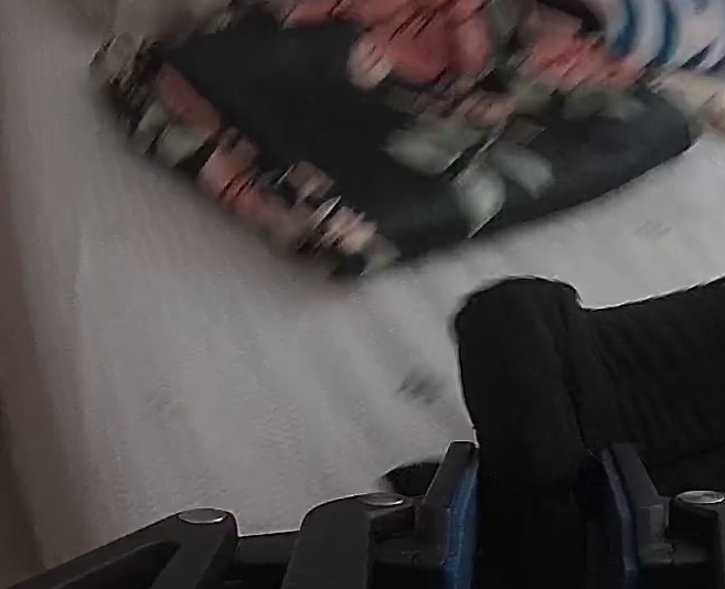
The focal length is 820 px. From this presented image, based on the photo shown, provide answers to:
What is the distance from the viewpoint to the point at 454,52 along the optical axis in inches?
16.63

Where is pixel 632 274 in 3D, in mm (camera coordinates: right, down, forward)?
(113, -8, 333)

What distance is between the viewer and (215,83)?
31.6 centimetres

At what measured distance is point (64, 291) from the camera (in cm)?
25.4

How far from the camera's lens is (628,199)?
38.9 centimetres

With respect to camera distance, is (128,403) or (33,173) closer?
(128,403)

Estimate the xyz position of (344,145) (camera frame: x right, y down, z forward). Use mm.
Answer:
(-8, -58, 318)

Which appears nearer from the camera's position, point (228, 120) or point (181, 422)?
point (181, 422)

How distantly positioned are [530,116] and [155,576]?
0.352m

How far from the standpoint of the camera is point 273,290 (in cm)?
27.5

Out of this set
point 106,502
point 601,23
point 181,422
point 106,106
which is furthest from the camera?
point 601,23

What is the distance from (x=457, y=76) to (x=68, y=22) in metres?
0.222

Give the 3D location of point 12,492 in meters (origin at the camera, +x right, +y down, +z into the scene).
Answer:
(-0.356, 0.194, 0.751)

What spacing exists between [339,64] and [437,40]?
0.224ft

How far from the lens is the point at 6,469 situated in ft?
2.530

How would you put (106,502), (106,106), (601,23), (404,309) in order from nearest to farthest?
(106,502), (404,309), (106,106), (601,23)

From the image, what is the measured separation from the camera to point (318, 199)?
282 millimetres

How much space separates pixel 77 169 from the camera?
0.309 meters

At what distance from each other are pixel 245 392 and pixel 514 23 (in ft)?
0.939

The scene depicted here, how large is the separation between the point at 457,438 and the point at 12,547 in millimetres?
625

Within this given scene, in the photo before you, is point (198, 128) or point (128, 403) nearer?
point (128, 403)

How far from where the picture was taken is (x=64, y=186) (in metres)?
0.299

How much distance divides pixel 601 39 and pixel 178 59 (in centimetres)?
27.1
